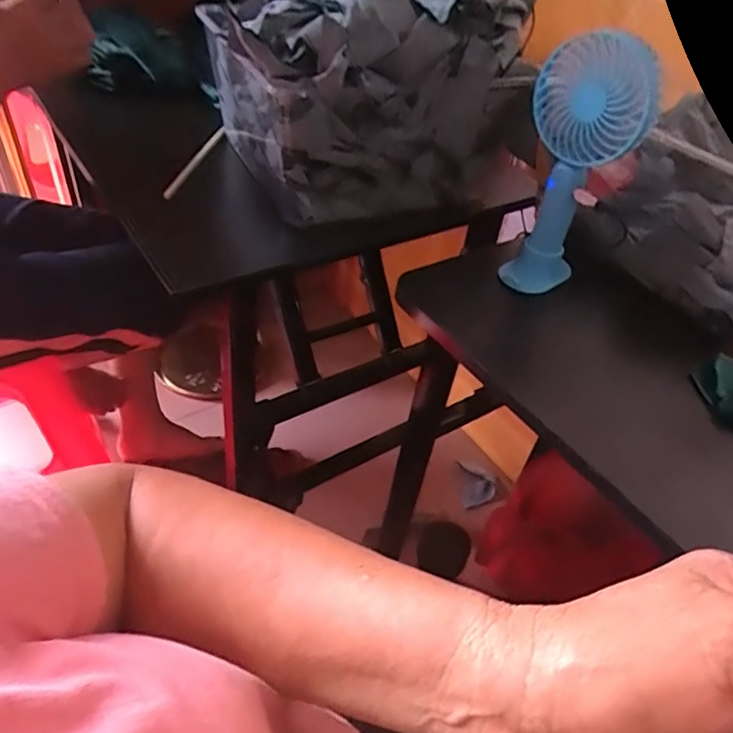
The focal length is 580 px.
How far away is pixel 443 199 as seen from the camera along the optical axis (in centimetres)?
67.5

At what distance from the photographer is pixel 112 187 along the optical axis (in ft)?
3.17

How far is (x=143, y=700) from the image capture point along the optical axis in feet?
0.59

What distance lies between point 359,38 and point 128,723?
1.663 feet

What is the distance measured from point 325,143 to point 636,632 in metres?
0.49

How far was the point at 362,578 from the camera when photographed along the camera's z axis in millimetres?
236

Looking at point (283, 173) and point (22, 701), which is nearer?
point (22, 701)

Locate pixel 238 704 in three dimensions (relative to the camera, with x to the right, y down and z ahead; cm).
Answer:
(-4.5, 12.0, 20.6)

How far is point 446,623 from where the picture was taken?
0.686 ft

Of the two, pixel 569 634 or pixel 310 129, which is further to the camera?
pixel 310 129

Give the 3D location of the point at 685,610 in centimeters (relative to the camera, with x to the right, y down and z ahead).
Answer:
(9.8, 7.5, 17.9)

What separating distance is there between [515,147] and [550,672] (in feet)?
1.94

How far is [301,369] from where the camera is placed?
82.0cm

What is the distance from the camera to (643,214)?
61.4 centimetres

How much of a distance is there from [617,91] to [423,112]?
181mm

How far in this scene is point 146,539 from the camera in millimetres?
271

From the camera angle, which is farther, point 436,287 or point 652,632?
point 436,287

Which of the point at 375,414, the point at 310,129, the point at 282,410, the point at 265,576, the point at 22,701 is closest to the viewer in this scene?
the point at 22,701

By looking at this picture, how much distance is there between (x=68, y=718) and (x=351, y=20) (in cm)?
52.7

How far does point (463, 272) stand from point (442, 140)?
0.14 metres

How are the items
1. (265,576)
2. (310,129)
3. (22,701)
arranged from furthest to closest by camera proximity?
1. (310,129)
2. (265,576)
3. (22,701)

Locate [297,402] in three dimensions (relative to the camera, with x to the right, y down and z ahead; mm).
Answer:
(-90, 47, 762)

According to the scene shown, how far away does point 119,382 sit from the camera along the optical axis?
3.762 feet
